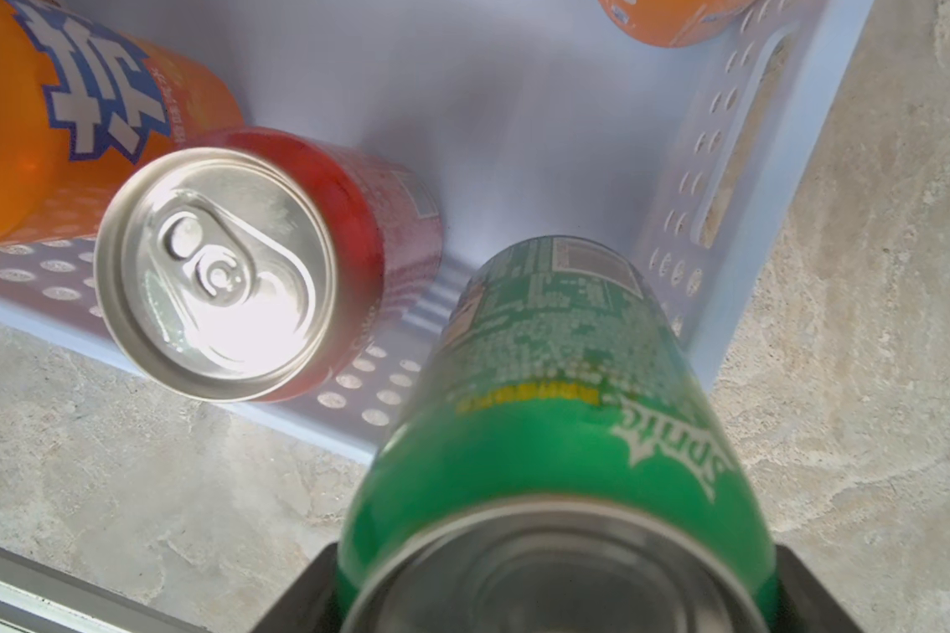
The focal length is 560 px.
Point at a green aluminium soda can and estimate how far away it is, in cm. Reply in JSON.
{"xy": [556, 567], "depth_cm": 6.9}
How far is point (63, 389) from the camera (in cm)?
25.2
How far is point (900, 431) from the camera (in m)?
0.254
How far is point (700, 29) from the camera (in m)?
0.203
